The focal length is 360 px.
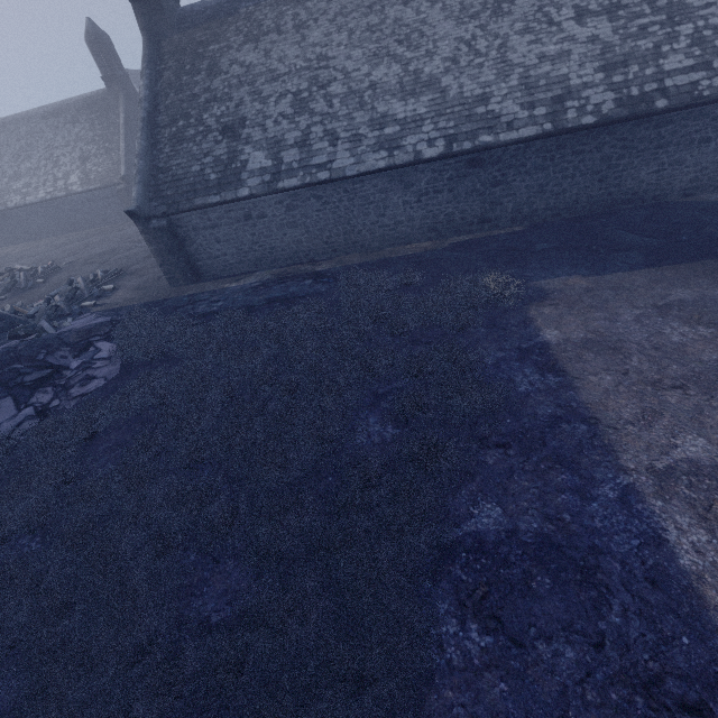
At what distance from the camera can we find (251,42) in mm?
13977

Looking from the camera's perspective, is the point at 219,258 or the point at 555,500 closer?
the point at 555,500

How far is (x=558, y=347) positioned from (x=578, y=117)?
8.46m

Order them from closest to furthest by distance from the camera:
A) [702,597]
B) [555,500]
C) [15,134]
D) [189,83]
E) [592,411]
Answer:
[702,597], [555,500], [592,411], [189,83], [15,134]

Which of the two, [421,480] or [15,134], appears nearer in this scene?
[421,480]

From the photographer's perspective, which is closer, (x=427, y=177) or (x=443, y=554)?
(x=443, y=554)

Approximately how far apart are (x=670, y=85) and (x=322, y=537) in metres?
15.7

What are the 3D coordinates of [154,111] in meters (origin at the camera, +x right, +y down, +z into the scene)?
(-8.22, -9.93, 14.41)

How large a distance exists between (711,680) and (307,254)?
14.3 m

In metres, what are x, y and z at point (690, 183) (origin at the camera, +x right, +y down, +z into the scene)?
(11.12, -5.89, 12.05)

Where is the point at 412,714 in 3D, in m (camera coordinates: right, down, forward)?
(0.54, 3.59, 3.63)

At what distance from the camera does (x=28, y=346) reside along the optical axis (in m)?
11.7

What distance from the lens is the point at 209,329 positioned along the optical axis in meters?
11.0

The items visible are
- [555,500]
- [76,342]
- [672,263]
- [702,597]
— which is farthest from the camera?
[76,342]

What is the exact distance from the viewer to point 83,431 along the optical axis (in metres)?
8.19

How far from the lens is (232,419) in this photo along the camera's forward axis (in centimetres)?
749

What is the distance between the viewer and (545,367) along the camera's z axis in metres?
7.30

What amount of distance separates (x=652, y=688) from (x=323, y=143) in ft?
48.8

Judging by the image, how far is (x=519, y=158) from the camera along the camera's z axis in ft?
39.1

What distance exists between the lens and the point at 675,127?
11141 mm

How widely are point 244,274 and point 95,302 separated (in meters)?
6.64

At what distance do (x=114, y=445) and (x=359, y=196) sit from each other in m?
10.7

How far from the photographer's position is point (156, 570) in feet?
17.6
